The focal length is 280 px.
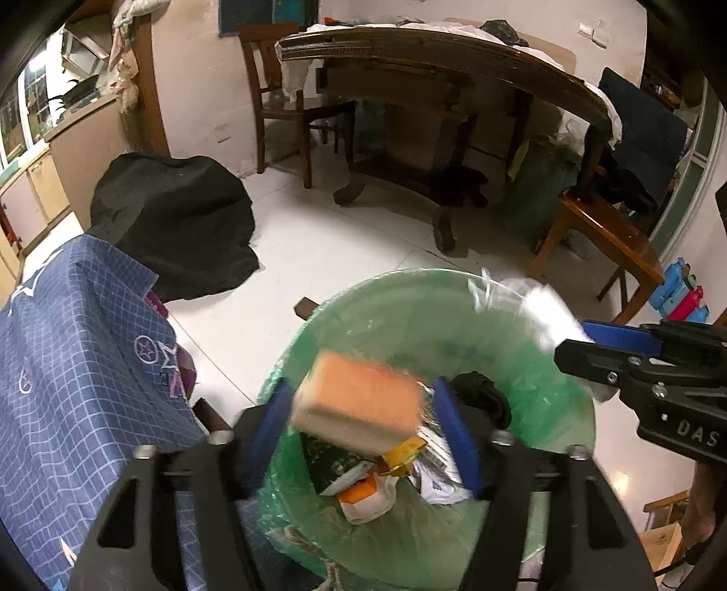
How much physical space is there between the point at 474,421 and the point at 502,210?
4.682 feet

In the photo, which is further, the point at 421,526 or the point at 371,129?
the point at 371,129

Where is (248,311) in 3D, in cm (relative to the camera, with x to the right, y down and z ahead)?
(-35.4, 0.2, 81.2)

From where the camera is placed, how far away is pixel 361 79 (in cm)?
58.4

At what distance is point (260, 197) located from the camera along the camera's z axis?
123.3 centimetres

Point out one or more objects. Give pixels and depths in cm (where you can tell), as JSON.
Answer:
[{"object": "orange sponge", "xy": [359, 403]}, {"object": "green-lined bin", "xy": [536, 378], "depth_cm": 21.7}, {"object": "blue checked cloth", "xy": [68, 387]}]

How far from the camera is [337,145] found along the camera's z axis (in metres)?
1.606

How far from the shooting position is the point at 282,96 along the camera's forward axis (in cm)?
116.8

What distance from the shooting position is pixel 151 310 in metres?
0.307

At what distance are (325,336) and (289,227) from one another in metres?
0.972

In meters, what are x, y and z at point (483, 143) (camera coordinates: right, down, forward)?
(0.695, -0.958, 1.290)

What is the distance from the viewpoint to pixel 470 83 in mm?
456

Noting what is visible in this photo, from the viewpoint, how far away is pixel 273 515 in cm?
12.8

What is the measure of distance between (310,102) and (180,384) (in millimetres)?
1602

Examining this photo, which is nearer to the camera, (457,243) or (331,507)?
(331,507)

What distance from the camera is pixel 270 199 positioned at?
1220 millimetres

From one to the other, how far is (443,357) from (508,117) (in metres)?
1.535

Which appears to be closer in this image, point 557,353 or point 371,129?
point 557,353
